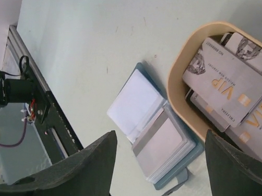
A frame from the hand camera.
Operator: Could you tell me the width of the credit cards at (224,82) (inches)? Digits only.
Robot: 2.1
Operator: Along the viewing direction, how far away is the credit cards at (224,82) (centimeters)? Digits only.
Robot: 22.4
